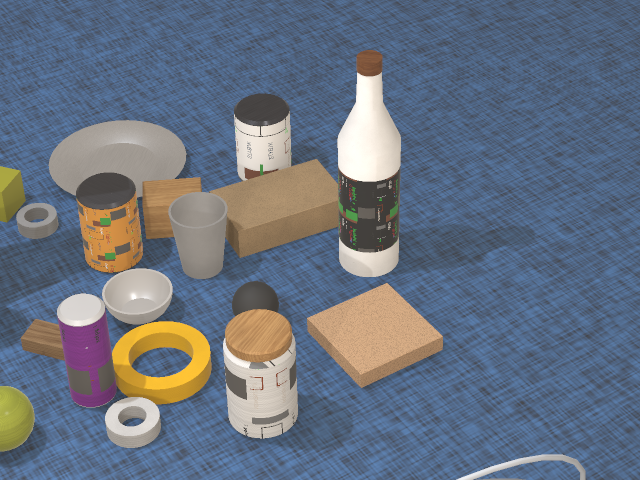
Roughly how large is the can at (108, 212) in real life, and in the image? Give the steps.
Actual span ~ 12.6 cm
Edges: (103, 173), (117, 272)
Span in the image = sqrt((117 - 103)**2 + (272 - 173)**2) = 100 px
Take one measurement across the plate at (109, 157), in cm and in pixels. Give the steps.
Actual span ~ 18.8 cm
Edges: (50, 157), (185, 159)
Span in the image = sqrt((185 - 50)**2 + (159 - 157)**2) = 135 px
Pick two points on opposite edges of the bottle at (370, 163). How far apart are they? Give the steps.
Actual span ~ 7.4 cm
Edges: (338, 163), (400, 163)
Span in the image = 400 - 338 = 62 px
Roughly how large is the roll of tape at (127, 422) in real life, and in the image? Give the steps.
Actual span ~ 6.1 cm
Edges: (105, 422), (160, 422)
Span in the image = 160 - 105 = 55 px
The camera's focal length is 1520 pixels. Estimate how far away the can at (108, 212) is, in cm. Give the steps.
Depth = focal length * actual span / span in the image = 1520 * 12.6 / 100 = 191.5 cm
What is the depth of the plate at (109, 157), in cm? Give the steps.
Depth = focal length * actual span / span in the image = 1520 * 18.8 / 135 = 211.7 cm
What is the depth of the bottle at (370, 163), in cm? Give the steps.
Depth = focal length * actual span / span in the image = 1520 * 7.4 / 62 = 181.4 cm
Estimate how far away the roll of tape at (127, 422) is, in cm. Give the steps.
Depth = focal length * actual span / span in the image = 1520 * 6.1 / 55 = 168.6 cm
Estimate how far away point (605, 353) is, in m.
1.797
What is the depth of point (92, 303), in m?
1.679
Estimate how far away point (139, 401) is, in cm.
172.2
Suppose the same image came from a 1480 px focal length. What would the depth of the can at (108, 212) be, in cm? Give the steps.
Depth = focal length * actual span / span in the image = 1480 * 12.6 / 100 = 186.5 cm
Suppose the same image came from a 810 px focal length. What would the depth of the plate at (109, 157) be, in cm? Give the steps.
Depth = focal length * actual span / span in the image = 810 * 18.8 / 135 = 112.8 cm
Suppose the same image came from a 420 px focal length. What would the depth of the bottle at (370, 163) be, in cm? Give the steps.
Depth = focal length * actual span / span in the image = 420 * 7.4 / 62 = 50.1 cm
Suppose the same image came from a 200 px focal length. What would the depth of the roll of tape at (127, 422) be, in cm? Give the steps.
Depth = focal length * actual span / span in the image = 200 * 6.1 / 55 = 22.2 cm
